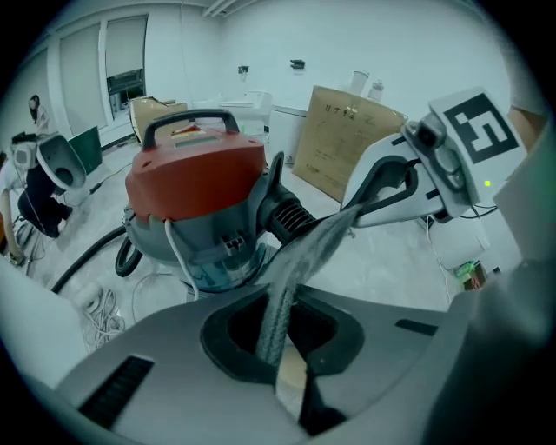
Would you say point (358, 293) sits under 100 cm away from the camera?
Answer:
yep
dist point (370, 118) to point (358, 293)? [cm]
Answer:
That's roughly 83.7 cm.
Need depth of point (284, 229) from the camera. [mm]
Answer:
Approximately 139 mm.
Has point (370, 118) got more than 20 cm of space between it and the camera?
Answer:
yep
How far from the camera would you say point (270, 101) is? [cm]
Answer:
Roughly 147.1 cm from the viewpoint.
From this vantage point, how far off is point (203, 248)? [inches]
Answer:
About 5.9 in from the camera.
